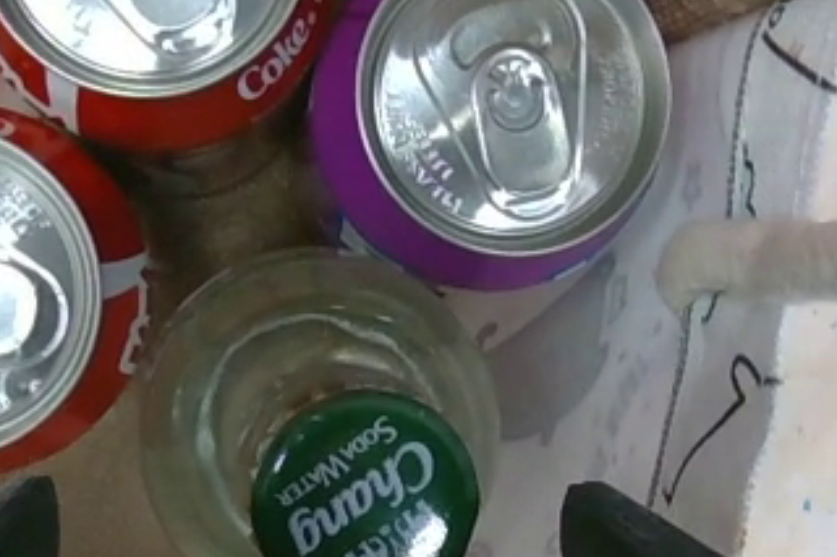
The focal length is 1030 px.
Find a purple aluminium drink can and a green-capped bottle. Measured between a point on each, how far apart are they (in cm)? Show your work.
Purple aluminium drink can: pixel (490, 79), depth ≈ 16.9 cm
Green-capped bottle: pixel (317, 406), depth ≈ 11.8 cm
Gap in the image plane ≈ 5.8 cm
Depth gap = 16.9 - 11.8 = 5.1 cm
Distance = sqrt(gap in the image plane^2 + depth gap^2) = sqrt(5.8^2 + 5.1^2) = 7.7 cm
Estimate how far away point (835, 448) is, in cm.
30.3
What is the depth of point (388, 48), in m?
0.168
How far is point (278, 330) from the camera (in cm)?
15.9
